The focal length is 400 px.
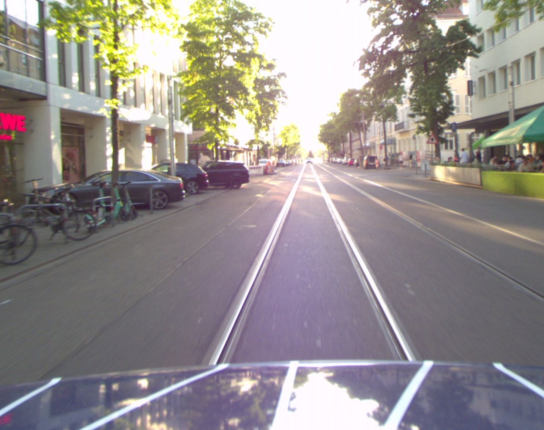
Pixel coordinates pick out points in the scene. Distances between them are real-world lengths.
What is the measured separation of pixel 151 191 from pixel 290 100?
3183cm

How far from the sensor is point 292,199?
55.6 feet

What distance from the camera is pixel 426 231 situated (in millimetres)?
8644

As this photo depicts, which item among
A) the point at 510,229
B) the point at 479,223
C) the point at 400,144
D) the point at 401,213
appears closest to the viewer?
the point at 510,229

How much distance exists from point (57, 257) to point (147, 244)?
1.70 meters

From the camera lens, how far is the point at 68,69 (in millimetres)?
15819

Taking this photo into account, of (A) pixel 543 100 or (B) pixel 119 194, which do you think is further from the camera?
(A) pixel 543 100

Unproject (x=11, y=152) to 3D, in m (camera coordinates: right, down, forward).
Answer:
(-12.20, -3.03, 19.23)

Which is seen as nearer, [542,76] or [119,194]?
[119,194]

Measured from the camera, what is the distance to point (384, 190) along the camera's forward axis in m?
19.0

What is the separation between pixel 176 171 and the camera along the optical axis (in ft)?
63.7

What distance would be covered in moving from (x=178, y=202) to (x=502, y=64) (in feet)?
75.5

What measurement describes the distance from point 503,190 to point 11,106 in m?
19.1

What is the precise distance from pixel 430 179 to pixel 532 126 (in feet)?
38.7

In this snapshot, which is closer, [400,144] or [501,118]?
[501,118]

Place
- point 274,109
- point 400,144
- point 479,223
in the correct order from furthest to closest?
point 400,144 → point 274,109 → point 479,223

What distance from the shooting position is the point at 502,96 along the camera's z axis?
24819mm

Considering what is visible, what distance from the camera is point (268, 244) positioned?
797 centimetres

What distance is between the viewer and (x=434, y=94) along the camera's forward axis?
74.4 feet

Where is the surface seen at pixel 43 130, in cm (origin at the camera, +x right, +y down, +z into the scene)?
(-830, -316, 1475)

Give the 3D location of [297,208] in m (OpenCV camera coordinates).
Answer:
(0.90, -0.27, 13.42)

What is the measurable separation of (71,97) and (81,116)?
4.38ft

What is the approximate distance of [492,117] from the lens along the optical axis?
21858 millimetres
